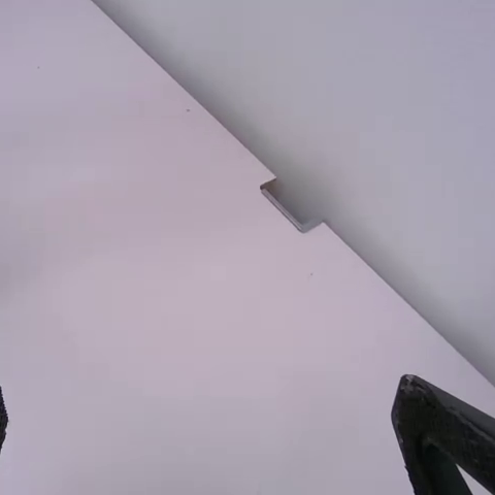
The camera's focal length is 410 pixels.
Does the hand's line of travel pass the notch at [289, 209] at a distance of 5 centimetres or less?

No

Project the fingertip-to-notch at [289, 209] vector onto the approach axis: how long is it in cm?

32.3 centimetres along the approach axis.

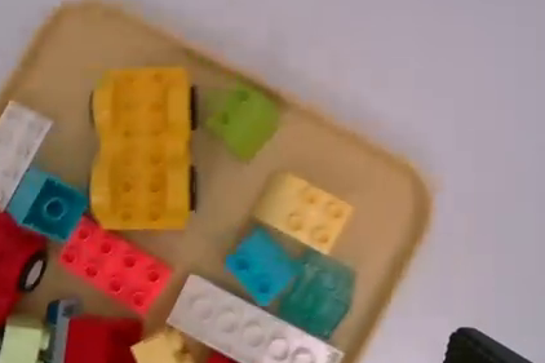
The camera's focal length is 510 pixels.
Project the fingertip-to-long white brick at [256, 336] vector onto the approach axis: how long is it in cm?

15.1 centimetres along the approach axis.

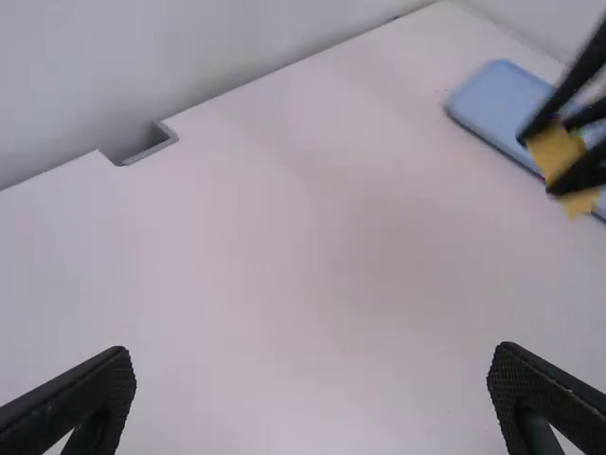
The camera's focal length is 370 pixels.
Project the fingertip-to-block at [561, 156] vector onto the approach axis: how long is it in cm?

12.0 centimetres along the approach axis.

